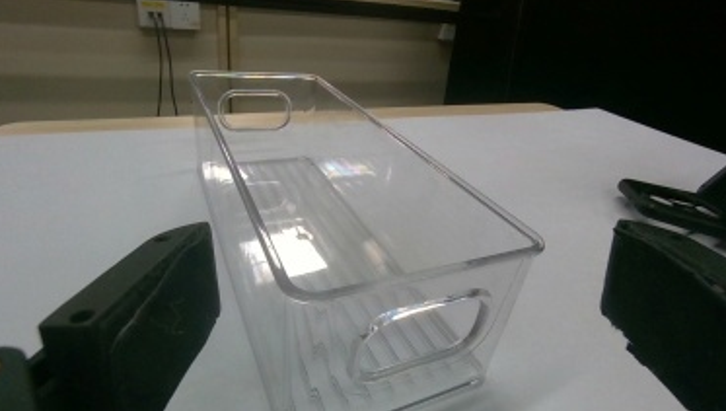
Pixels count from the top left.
Q: Estimate the distance from the camera to the surface at 664,314. Report lengths in cm. Leave out the unit.
A: 7.4
Q: Depth estimate for the surface at 676,291, please. Report lengths in cm. Leave out the unit.
A: 7.1
Q: Tell me whether the surface at 501,388 is closer to the camera than the surface at 178,41.
A: yes
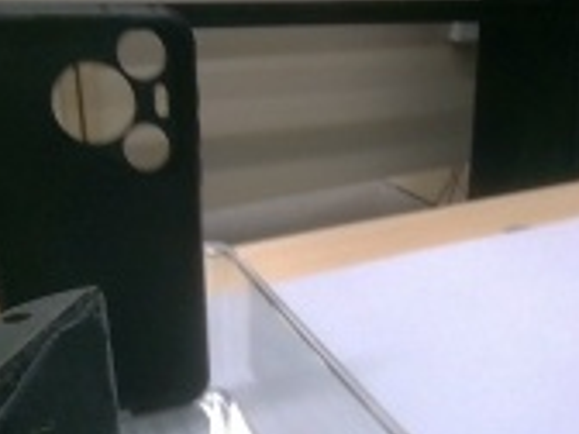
Q: Estimate the distance from the camera to the surface at 22,394. Report lengths in cm. Leave out the unit.
A: 7.8
Q: Depth estimate for the surface at 384,291, please. Report lengths in cm. Leave out the unit.
A: 44.1
Q: Tell me whether the surface at 546,387 is closer to the camera than the surface at 267,266.
A: yes
